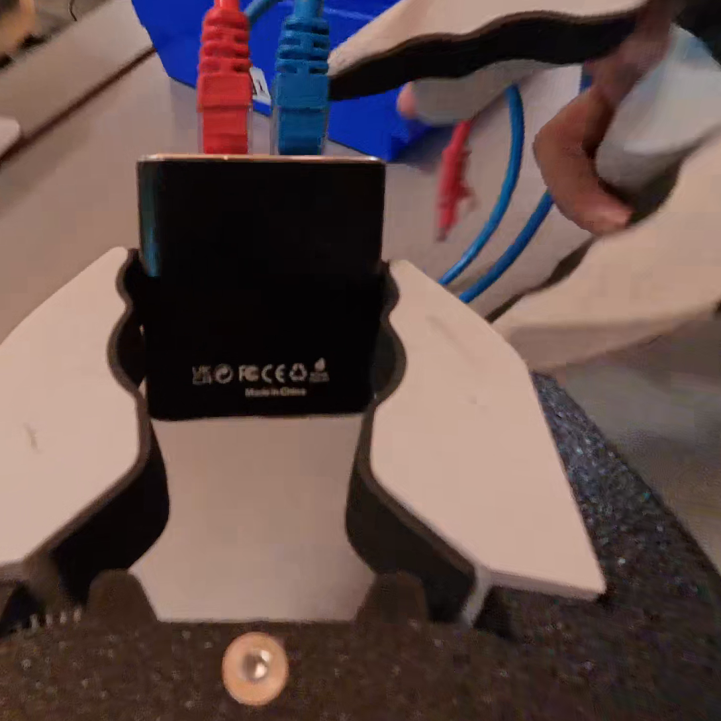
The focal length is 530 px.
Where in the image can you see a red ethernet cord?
[226, 87]

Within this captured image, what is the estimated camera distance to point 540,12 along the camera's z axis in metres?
0.133

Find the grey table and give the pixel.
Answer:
(36, 286)

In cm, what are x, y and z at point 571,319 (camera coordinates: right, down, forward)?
(4.2, -1.0, 12.3)

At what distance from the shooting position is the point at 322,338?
117 millimetres

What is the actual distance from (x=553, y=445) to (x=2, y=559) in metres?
0.073

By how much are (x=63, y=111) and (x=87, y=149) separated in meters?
0.089

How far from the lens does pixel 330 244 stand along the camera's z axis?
0.368ft

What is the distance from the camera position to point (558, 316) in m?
0.123

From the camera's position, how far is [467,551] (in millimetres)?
69

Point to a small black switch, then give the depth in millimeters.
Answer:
[260,272], 109 millimeters

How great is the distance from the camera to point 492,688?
2.15 inches

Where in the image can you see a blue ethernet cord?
(301, 87)

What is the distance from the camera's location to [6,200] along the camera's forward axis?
15.00 inches

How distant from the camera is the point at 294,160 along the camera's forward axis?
10.5 centimetres

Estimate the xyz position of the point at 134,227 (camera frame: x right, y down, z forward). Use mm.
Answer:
(-164, -98, 351)
